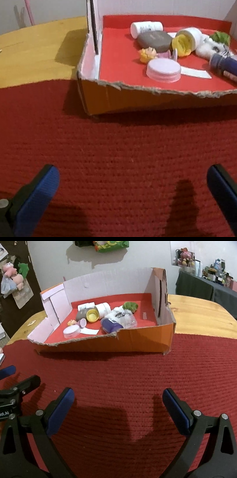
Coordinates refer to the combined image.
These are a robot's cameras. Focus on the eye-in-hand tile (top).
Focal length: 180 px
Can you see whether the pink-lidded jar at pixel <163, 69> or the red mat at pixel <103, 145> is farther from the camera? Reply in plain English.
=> Between the pink-lidded jar at pixel <163, 69> and the red mat at pixel <103, 145>, the greater distance from the camera belongs to the pink-lidded jar.
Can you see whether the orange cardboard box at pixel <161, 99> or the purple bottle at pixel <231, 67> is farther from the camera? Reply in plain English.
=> Between the orange cardboard box at pixel <161, 99> and the purple bottle at pixel <231, 67>, the greater distance from the camera belongs to the purple bottle.
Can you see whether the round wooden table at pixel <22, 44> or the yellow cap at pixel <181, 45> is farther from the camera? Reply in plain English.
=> Between the round wooden table at pixel <22, 44> and the yellow cap at pixel <181, 45>, the greater distance from the camera belongs to the round wooden table.
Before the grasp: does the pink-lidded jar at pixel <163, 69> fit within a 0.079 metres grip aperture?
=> Yes
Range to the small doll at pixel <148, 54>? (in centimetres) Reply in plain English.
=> In camera coordinates, the small doll at pixel <148, 54> has a depth of 21.0 centimetres.
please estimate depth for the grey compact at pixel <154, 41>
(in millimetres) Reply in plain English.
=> The grey compact at pixel <154, 41> is at a depth of 229 millimetres.
